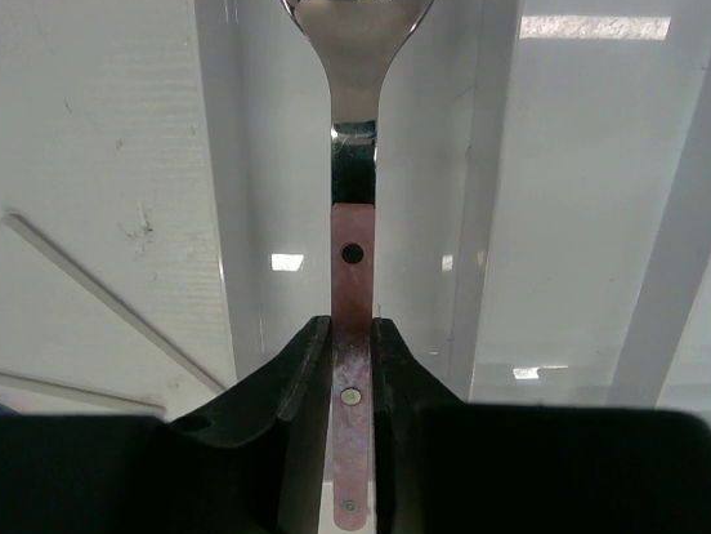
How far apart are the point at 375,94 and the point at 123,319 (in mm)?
161

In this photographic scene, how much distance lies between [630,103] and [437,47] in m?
0.07

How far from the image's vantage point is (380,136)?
175 mm

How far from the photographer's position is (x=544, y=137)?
0.18m

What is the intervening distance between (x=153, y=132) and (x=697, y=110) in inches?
7.57

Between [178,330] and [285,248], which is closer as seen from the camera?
[285,248]

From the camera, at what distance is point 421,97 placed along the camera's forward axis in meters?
0.17

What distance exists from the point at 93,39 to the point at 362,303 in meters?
0.13

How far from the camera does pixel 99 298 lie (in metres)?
0.22

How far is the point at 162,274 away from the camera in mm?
210

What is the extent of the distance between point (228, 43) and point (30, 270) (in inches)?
5.04

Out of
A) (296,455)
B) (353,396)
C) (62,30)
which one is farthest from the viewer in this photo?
(62,30)

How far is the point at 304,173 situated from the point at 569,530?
16.6cm

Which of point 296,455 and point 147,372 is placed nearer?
point 296,455

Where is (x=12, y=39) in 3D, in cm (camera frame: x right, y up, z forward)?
(-11.3, 7.5, 16.6)

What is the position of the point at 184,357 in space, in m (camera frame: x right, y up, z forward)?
(-0.078, -0.042, 0.232)

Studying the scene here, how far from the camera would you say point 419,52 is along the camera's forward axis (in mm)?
162

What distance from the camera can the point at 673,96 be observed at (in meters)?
0.17

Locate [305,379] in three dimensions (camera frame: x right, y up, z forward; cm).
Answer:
(-0.9, -2.1, 9.6)

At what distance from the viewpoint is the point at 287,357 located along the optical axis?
10.7 centimetres

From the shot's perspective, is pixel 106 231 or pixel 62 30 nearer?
pixel 62 30

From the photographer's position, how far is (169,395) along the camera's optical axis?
24.4 centimetres

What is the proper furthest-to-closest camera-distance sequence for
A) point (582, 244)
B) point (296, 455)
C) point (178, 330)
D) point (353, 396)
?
point (178, 330) → point (582, 244) → point (353, 396) → point (296, 455)
